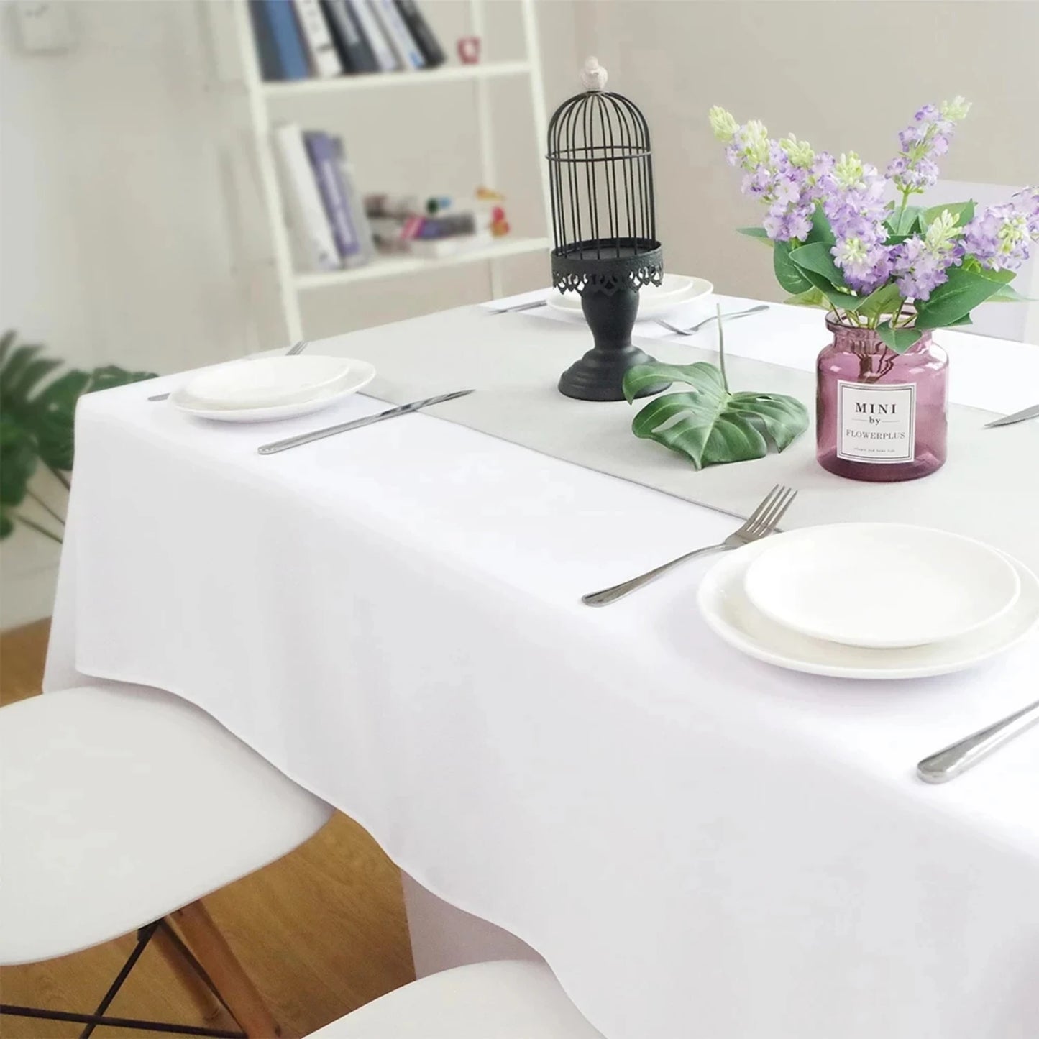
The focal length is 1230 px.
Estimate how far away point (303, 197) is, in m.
2.537
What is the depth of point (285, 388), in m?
1.368
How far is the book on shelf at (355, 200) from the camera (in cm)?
264.3
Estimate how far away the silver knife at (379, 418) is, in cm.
125.4
